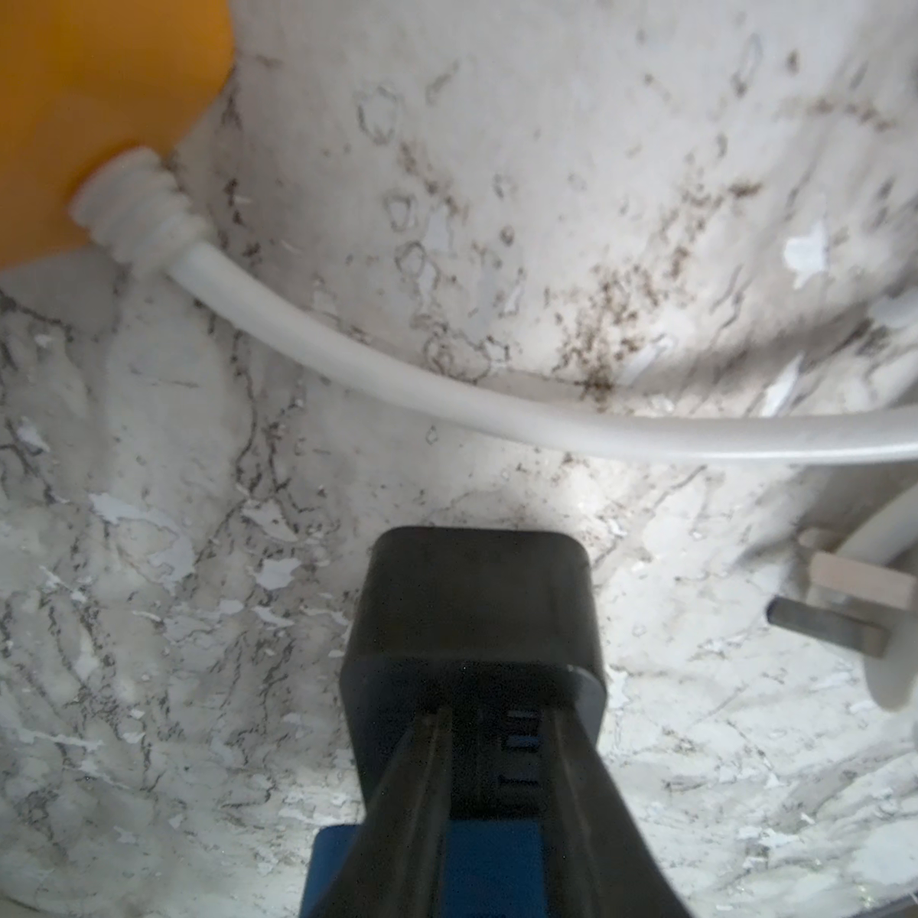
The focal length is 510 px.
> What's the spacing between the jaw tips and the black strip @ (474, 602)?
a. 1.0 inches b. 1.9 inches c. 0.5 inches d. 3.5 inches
a
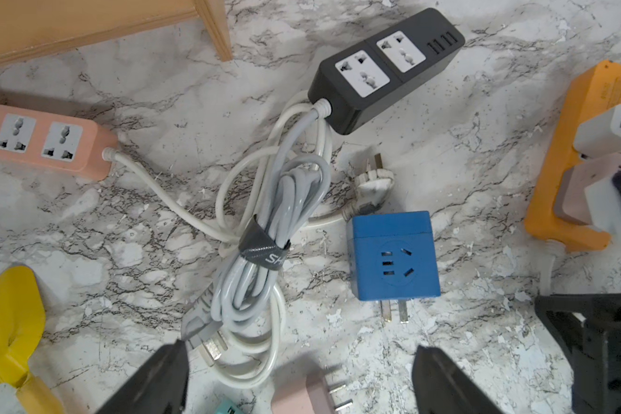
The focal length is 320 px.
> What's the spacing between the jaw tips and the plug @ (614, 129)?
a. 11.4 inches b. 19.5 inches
a
